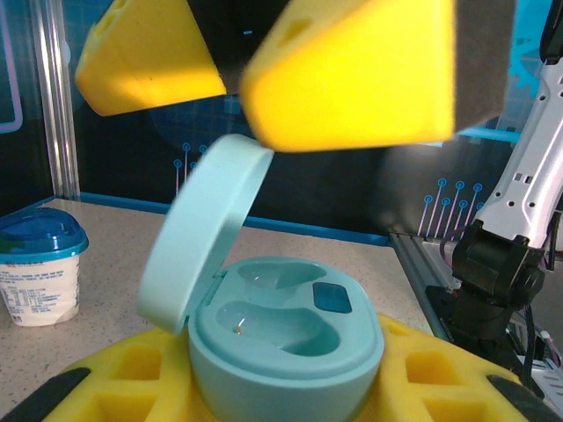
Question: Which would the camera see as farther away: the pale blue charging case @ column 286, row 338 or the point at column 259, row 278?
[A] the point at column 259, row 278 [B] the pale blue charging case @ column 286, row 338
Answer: A

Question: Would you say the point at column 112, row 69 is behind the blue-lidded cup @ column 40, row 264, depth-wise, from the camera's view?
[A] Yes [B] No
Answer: B

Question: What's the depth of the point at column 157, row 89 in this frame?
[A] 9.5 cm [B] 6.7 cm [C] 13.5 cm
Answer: C

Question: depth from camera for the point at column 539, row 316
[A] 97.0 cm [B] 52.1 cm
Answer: B

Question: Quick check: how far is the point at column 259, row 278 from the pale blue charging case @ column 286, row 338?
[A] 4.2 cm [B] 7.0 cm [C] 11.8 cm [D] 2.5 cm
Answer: D

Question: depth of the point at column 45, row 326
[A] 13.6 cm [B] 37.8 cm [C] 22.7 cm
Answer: B

